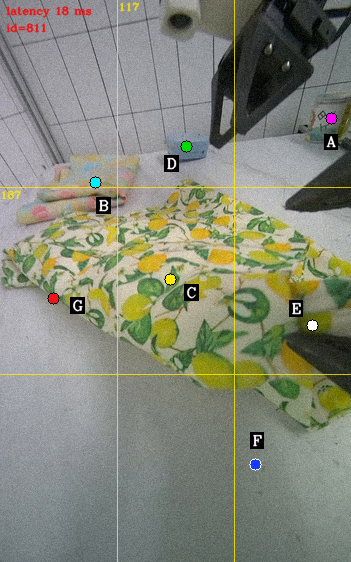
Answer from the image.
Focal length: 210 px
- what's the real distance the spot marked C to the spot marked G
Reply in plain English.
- Best guess: 15 centimetres.
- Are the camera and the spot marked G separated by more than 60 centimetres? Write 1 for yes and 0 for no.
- 0
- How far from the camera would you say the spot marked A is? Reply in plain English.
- The camera is 45 centimetres from the spot marked A.
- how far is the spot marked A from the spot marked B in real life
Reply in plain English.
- About 50 centimetres, straight-line.
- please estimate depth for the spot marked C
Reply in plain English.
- Approximately 15 centimetres.
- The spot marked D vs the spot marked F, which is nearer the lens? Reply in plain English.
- The spot marked F is closer to the camera.
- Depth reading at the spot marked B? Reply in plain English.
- It's 39 centimetres away.
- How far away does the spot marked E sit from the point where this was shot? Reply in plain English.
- The depth is 9 centimetres.
